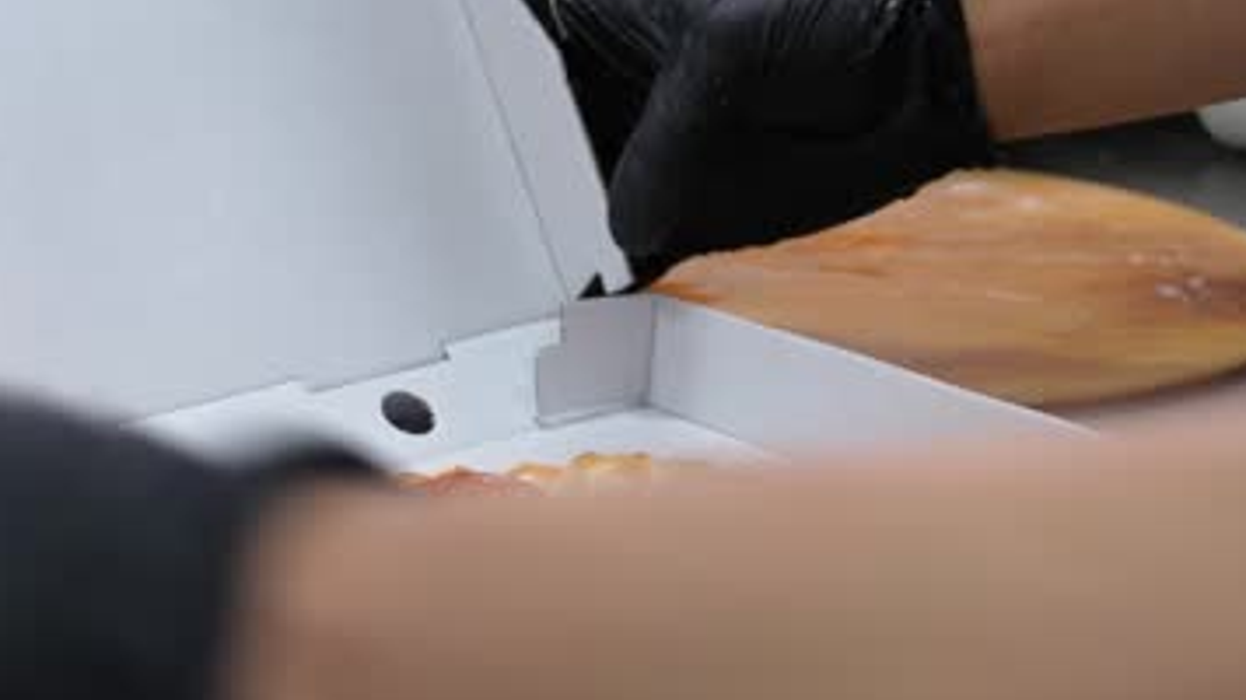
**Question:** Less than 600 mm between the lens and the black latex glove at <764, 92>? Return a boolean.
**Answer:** False

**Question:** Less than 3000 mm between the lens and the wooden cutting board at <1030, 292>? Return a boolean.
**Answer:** True

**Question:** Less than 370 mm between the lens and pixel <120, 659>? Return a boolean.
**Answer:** False

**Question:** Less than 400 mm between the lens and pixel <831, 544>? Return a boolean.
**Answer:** False

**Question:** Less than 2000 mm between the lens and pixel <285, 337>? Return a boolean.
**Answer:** True

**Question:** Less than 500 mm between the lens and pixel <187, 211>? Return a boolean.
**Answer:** False

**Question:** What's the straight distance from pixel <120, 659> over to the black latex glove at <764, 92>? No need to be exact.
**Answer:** The Euclidean distance from pixel <120, 659> to the black latex glove at <764, 92> measures 708 mm.

